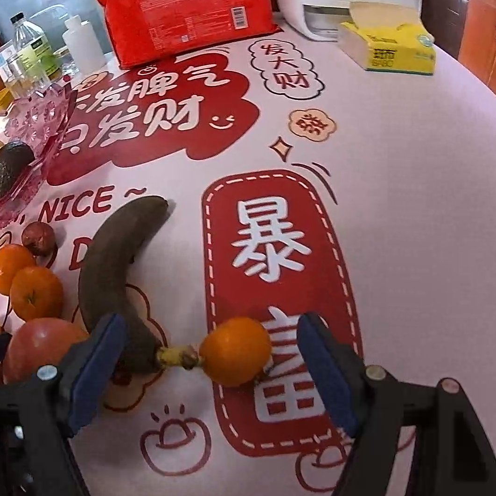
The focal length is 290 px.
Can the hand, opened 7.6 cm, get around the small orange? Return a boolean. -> True
